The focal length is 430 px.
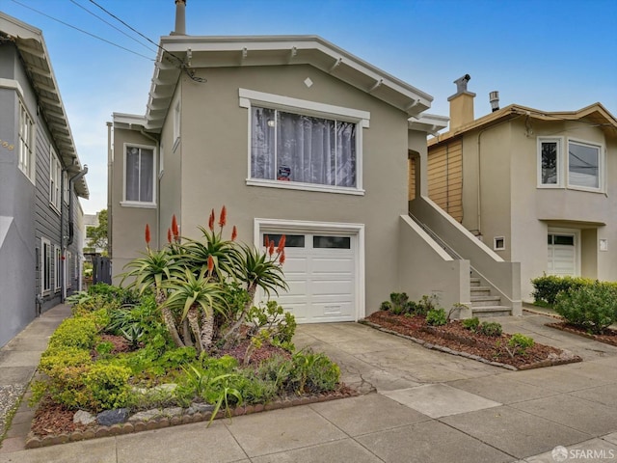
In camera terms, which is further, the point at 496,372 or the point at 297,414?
the point at 496,372

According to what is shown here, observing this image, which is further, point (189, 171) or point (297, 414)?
point (189, 171)

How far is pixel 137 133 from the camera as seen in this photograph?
12281 mm

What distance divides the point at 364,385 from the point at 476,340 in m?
2.97

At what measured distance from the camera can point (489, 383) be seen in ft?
18.3

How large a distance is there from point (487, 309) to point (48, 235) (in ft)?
38.4

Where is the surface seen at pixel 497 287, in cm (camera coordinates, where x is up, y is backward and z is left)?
(-136, -1027, -457)

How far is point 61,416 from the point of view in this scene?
398 cm

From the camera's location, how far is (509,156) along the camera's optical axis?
39.9 ft

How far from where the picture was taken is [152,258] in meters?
5.75

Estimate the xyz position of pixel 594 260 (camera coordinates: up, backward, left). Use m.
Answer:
(-0.92, -13.35, -8.97)

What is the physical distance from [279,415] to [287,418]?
118 mm

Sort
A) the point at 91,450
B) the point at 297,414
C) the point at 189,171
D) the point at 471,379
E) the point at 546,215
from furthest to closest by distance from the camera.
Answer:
the point at 546,215, the point at 189,171, the point at 471,379, the point at 297,414, the point at 91,450

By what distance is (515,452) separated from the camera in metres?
3.59

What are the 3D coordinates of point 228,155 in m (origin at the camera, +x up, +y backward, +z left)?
(1.59, -8.95, 1.67)

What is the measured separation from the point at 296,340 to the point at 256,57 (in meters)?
5.92

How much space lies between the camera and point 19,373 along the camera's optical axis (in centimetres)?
559

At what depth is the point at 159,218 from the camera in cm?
1187

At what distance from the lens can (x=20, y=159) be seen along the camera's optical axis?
27.5ft

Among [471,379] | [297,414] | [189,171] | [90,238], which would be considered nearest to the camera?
[297,414]

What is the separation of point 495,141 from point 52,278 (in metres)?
13.8

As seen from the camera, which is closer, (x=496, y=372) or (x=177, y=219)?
(x=496, y=372)

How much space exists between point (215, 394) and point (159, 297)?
5.89 feet
